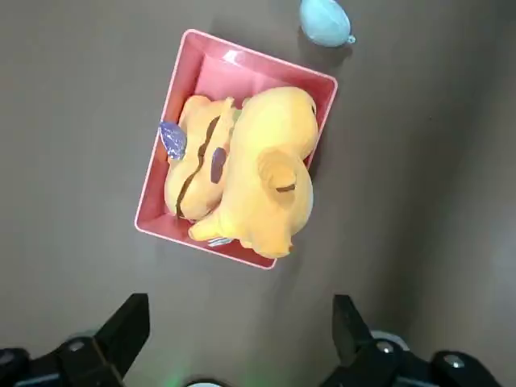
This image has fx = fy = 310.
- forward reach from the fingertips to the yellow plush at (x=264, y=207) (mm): 241
